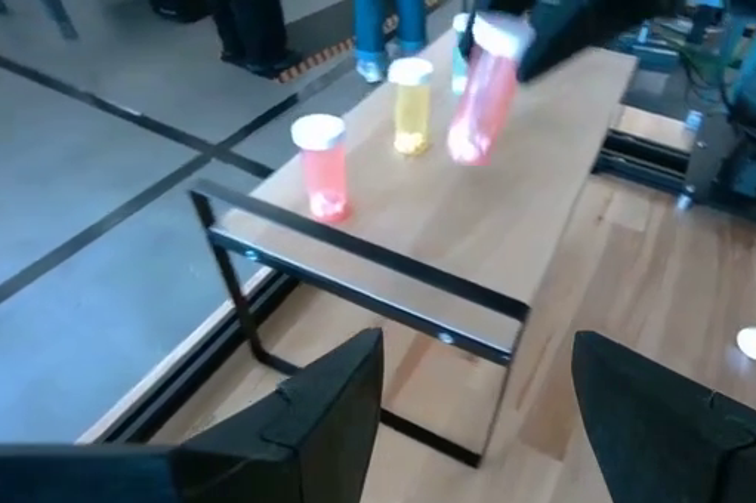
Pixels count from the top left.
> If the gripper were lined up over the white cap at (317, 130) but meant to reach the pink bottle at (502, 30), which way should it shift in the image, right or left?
Right
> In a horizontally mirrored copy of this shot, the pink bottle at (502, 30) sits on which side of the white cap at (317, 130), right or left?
Left
